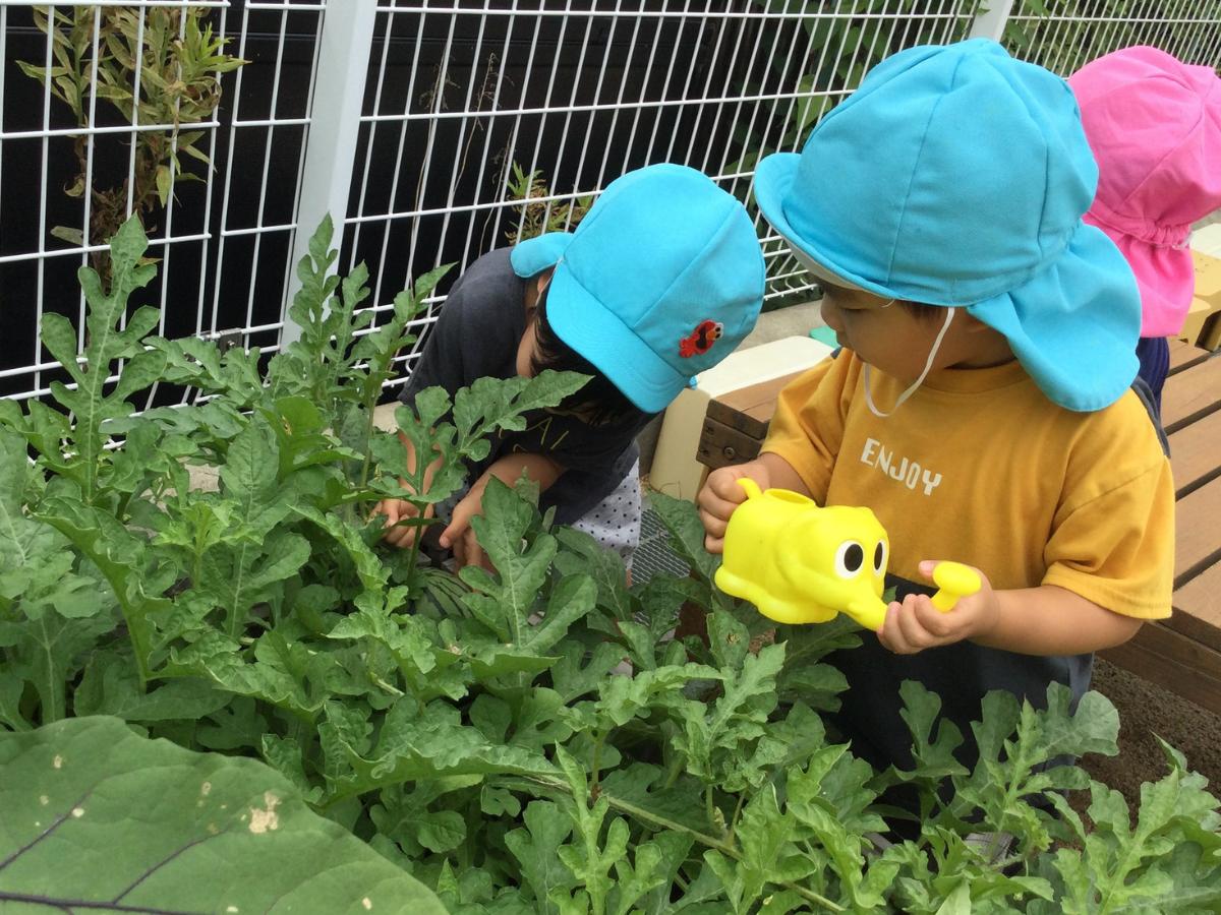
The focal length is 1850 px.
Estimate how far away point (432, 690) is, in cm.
98.6
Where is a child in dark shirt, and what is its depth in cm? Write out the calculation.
Location: (600, 328)
Edge pixels: (407, 544), (714, 185)
Apparent span = √((714 - 407)² + (544 - 185)²) = 472 px
Actual span ≈ 37.8 cm
Depth = focal length · actual span / apparent span = 1850 · 37.8 / 472 = 148.2 cm
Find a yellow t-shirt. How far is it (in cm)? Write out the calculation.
Location: (990, 478)
Edge pixels: (777, 409), (1173, 537)
Apparent span = √((1173 - 777)² + (537 - 409)²) = 416 px
Actual span ≈ 32.4 cm
Depth = focal length · actual span / apparent span = 1850 · 32.4 / 416 = 144.1 cm
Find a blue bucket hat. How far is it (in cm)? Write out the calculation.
Location: (967, 211)
Edge pixels: (838, 105), (1136, 343)
Apparent span = √((1136 - 838)² + (343 - 105)²) = 381 px
Actual span ≈ 26.5 cm
Depth = focal length · actual span / apparent span = 1850 · 26.5 / 381 = 128.7 cm
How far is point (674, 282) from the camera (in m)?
1.43
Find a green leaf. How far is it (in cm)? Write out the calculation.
Location: (104, 350)
Edge pixels: (84, 496), (133, 216)
Apparent span = √((133 - 84)² + (496 - 216)²) = 284 px
Actual span ≈ 16.9 cm
Depth = focal length · actual span / apparent span = 1850 · 16.9 / 284 = 110.1 cm
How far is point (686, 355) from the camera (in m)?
1.47
